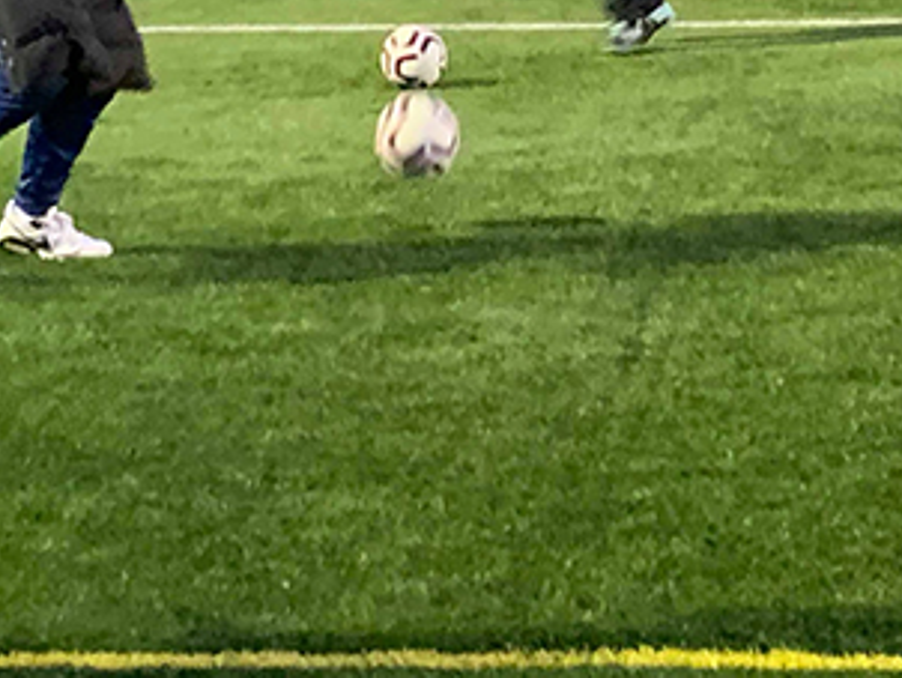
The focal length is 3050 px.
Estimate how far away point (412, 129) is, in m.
9.422
